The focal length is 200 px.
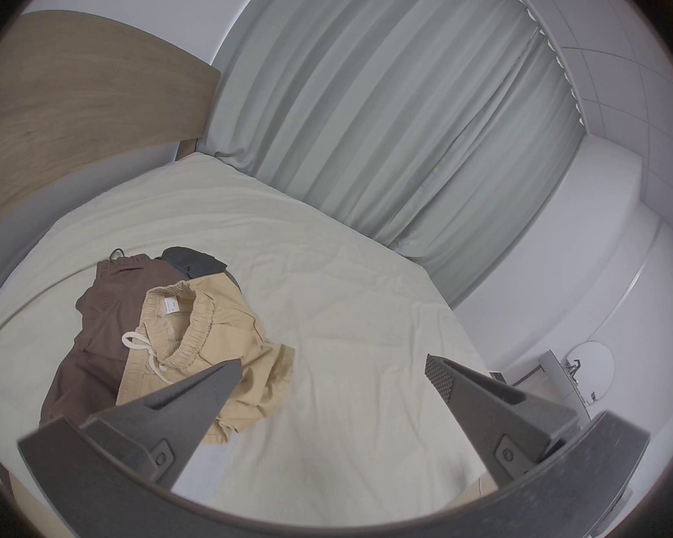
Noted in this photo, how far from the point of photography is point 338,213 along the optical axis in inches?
53.09

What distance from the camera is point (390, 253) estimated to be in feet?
4.795

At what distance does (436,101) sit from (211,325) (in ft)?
4.995

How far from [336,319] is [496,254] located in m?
2.016

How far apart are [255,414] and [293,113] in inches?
49.59

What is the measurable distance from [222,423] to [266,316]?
27.1 cm

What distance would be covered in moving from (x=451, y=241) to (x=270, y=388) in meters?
1.775

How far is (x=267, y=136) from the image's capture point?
0.959 meters

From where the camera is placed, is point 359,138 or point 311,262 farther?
point 359,138

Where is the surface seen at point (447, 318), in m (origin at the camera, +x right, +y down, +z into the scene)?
(0.715, 0.319, 1.166)

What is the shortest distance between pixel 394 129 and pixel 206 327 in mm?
1340

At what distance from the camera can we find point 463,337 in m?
1.093

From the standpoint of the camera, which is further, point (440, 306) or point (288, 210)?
point (440, 306)

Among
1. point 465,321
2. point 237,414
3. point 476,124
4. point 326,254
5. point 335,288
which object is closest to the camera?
point 237,414

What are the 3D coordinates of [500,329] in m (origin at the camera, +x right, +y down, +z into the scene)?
(1.642, 0.613, 1.598)

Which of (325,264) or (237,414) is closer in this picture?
(237,414)

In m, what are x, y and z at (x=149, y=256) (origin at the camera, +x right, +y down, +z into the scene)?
(-0.423, -0.026, 0.338)

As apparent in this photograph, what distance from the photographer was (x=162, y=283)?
291 millimetres

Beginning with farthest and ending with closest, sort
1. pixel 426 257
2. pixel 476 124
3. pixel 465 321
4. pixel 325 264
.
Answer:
pixel 465 321
pixel 426 257
pixel 476 124
pixel 325 264

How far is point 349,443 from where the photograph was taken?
32.6 cm

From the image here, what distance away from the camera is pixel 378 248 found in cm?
140.0

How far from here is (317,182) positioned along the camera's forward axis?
3.950ft

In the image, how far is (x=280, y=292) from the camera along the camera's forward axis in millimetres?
539
